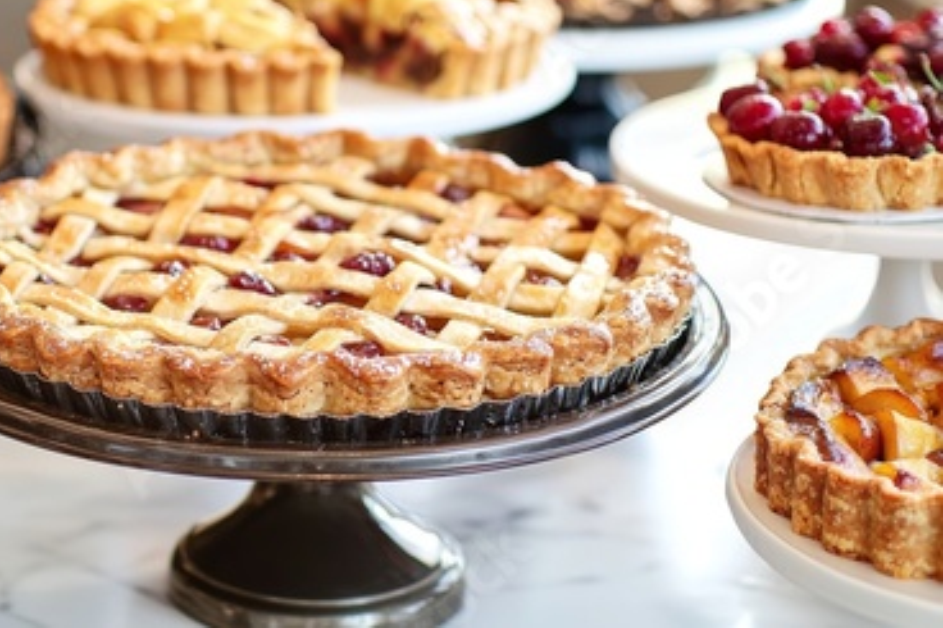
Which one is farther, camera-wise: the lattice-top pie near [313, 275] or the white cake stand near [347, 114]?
white cake stand
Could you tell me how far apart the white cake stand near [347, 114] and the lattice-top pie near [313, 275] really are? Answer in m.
0.267
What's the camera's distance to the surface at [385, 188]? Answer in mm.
1085
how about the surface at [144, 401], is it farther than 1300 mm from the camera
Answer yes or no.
No.
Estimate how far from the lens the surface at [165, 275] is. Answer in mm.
988
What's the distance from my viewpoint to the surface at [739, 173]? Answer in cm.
107.4
